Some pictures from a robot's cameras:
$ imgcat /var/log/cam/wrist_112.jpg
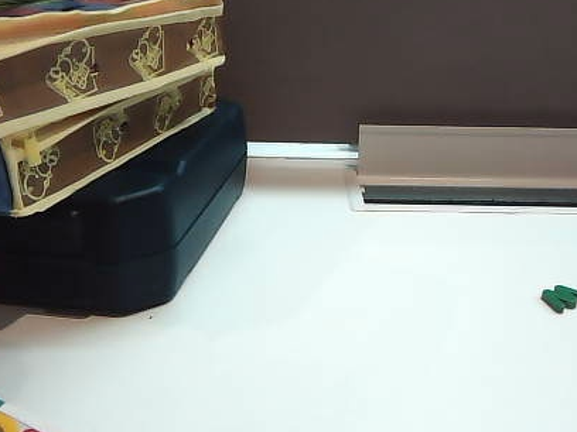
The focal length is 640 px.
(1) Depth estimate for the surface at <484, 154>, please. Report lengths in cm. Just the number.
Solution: 70.2
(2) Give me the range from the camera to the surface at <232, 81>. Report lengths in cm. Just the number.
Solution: 72.5
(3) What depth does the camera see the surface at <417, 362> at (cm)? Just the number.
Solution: 39.6
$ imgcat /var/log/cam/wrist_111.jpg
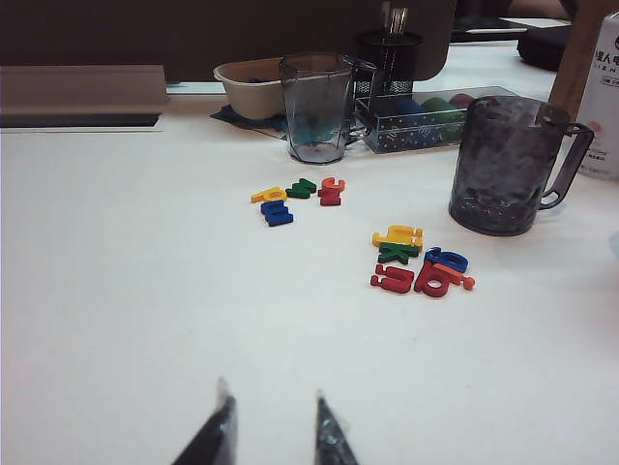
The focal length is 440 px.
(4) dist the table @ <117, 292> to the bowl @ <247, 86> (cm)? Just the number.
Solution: 30.7
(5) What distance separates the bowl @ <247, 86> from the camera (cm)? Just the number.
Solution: 52.4
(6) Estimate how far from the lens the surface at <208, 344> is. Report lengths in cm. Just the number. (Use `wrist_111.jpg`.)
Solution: 27.6
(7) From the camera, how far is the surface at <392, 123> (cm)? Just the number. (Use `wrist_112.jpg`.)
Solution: 73.8
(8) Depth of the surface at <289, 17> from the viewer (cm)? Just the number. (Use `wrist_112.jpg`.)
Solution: 69.2
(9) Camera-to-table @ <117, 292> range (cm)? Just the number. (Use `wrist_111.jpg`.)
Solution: 31.4
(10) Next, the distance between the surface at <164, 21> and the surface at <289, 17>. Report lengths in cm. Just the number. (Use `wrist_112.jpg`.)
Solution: 26.4
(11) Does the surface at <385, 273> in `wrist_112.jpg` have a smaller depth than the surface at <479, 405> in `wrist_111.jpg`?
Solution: no
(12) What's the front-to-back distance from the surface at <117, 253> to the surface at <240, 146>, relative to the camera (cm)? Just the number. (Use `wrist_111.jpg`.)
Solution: 17.5
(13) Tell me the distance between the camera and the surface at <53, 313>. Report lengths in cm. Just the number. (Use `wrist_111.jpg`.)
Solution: 29.7
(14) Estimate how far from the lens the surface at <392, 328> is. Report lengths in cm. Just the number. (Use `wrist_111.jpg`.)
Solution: 29.0
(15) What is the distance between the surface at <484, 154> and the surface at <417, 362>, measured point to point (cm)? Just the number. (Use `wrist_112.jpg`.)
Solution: 37.0
